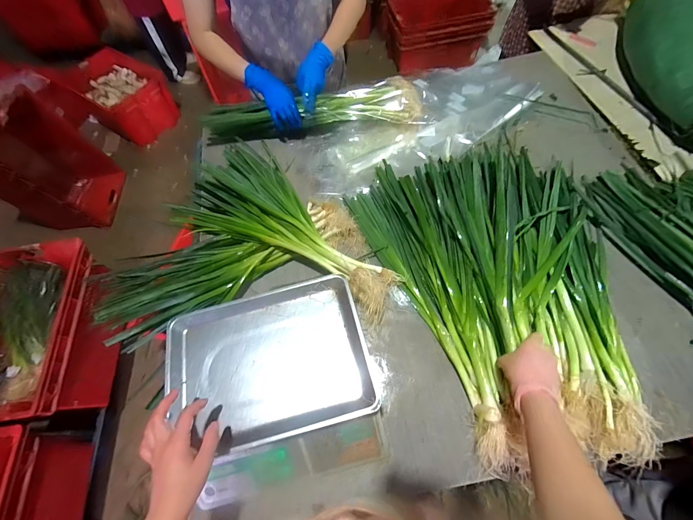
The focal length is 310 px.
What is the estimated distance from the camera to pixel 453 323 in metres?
0.62

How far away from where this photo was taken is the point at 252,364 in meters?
0.53

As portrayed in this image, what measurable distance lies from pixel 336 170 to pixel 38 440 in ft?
3.98

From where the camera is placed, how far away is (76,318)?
1.09 metres

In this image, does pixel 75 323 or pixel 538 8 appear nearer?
pixel 75 323

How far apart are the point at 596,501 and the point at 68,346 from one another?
1.40 meters

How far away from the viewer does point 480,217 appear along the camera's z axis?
0.67 metres

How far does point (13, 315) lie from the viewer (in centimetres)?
110.0

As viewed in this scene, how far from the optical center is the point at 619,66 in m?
0.94

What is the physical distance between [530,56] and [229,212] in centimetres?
108.6

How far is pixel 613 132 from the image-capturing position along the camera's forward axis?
32.63 inches

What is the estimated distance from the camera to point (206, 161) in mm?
893

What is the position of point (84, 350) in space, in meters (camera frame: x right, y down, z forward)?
(-0.935, 0.324, 1.094)

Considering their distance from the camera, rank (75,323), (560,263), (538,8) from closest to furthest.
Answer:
1. (560,263)
2. (75,323)
3. (538,8)

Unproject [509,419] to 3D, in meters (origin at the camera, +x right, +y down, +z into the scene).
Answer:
(0.282, 0.276, 0.531)

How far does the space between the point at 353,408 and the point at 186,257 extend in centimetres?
54.2

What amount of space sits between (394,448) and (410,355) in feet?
0.55

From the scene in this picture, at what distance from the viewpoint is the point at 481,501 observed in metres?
1.08

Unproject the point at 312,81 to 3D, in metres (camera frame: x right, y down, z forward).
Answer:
(-0.094, -0.486, 0.838)

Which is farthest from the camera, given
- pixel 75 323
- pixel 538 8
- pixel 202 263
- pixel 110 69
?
pixel 110 69

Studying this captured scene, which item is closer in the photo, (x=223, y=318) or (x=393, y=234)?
(x=223, y=318)

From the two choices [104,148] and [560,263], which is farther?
[104,148]

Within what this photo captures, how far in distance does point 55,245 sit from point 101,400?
0.61m
